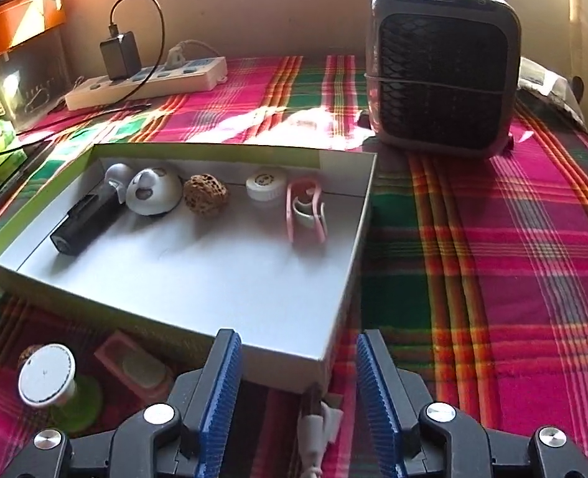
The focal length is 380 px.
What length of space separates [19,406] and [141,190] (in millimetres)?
168

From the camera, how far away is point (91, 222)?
9.78 inches

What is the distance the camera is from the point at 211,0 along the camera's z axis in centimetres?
52.1

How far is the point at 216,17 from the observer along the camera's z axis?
1.764ft

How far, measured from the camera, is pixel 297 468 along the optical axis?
0.135 m

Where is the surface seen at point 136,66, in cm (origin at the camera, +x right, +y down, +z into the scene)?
(-23.3, -25.6, 49.2)

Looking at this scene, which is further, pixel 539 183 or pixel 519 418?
pixel 539 183

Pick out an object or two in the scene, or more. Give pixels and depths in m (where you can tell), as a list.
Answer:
- white-lidded green container (46, 374): 0.138 m
- pink clip (305, 215): 0.225 m
- small heater (444, 69): 0.237 m
- open green cardboard box (335, 324): 0.148 m
- small white jar (262, 186): 0.243 m
- white USB cable (316, 455)

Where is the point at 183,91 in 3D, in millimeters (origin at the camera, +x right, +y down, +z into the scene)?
(-143, -190, 456)

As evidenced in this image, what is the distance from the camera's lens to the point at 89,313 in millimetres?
173

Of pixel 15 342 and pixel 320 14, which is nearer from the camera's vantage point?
pixel 15 342

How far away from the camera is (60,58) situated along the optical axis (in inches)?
22.33

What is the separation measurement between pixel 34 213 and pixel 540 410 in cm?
34.2

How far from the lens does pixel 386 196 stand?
25.7 cm

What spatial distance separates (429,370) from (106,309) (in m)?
0.152

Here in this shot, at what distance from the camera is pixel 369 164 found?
0.235m

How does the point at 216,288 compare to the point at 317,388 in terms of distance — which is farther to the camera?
the point at 216,288

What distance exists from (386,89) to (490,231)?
0.420 ft
